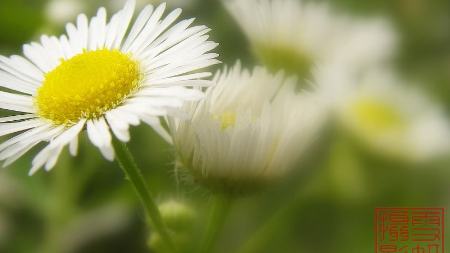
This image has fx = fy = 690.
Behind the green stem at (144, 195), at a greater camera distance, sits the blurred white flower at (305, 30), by 30 millimetres.
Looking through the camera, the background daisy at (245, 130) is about 55 millimetres away.
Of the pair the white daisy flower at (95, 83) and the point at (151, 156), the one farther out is the point at (151, 156).
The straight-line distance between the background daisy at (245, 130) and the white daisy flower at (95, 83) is 14 millimetres.
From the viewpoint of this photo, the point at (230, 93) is 61 millimetres away.
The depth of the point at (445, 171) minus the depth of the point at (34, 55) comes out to 39 millimetres.
